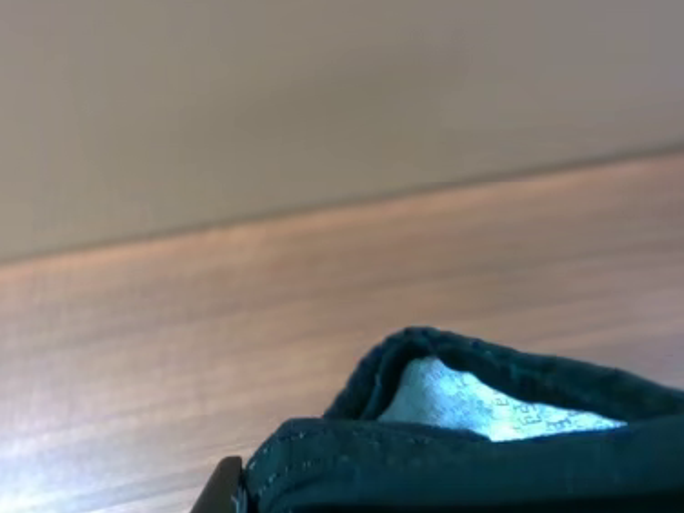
Input: camera to the spot at (683,386) distance pls
In centimeters, please. A rough figure will do.
Output: 46
Input: Find the distance between the spot at (64,193) and the camera. In centimeters, please. A rough figure will do.
Output: 48
Input: Okay, the spot at (366,24) versus the spot at (633,277): which one's closer to the camera?
Output: spot at (366,24)
Input: Does the spot at (102,24) appear deeper in the image than the spot at (350,324)?
Output: No
Input: What distance is there between the spot at (633,277) and the spot at (64,193) in centimeters? A rough figure will do.
Output: 48
Input: The spot at (633,333) is how far from the camera in centimeters? A rough figure will do.
Output: 49
Input: What is the direct line distance between the spot at (350,324) and the spot at (633,333) in centimeters? A rough figure will do.
Output: 22
